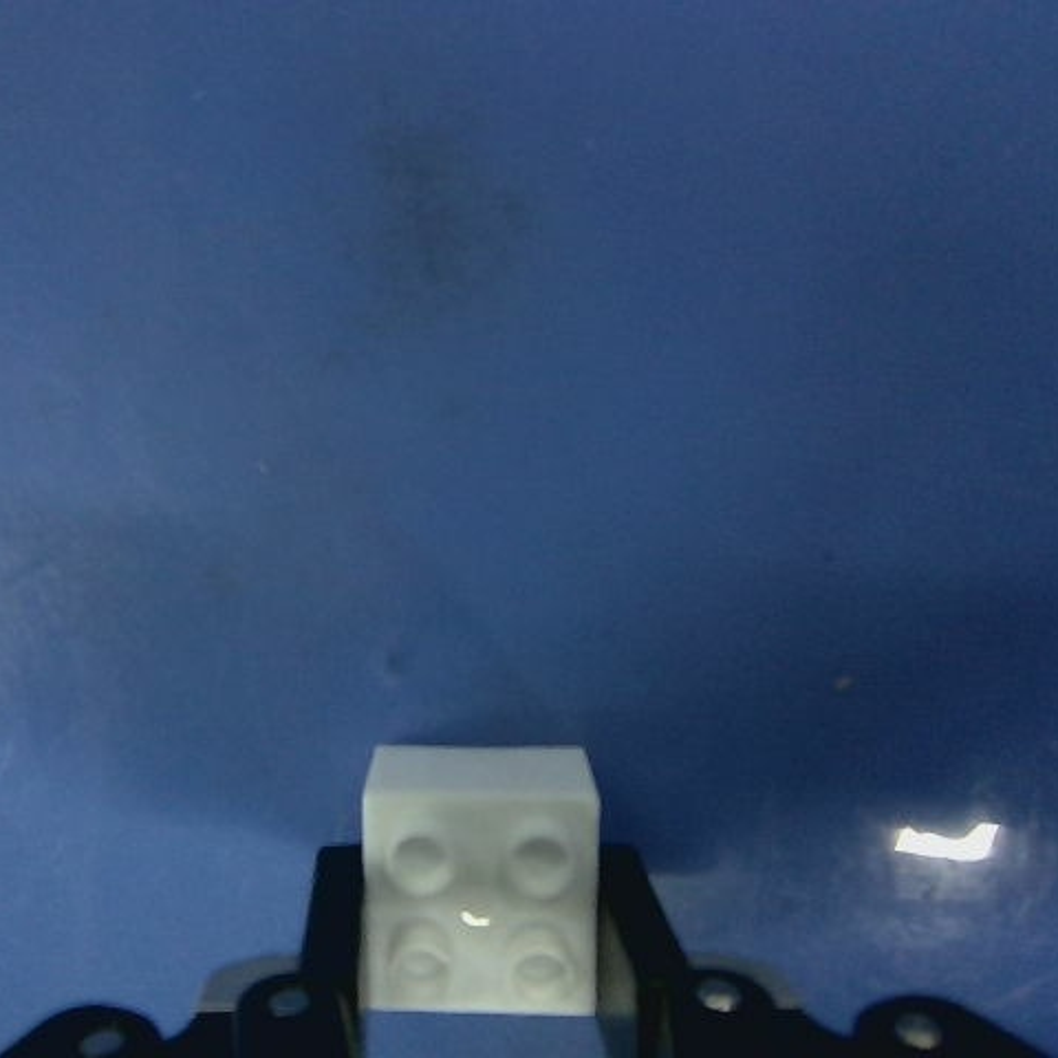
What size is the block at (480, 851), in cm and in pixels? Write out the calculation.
Actual span ≈ 3.6 cm
Edges: (478, 1011), (482, 749)
Span in pixels = √((482 - 478)² + (1011 - 749)²) = 262 px
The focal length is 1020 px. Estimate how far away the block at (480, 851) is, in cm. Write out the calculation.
Depth = focal length · actual span / span in pixels = 1020 · 3.6 / 262 = 14.0 cm
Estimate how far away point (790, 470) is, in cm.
15.0
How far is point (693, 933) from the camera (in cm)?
16.1
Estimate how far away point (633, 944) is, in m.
0.126
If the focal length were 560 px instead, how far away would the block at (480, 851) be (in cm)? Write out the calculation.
Depth = focal length · actual span / span in pixels = 560 · 3.6 / 262 = 7.7 cm
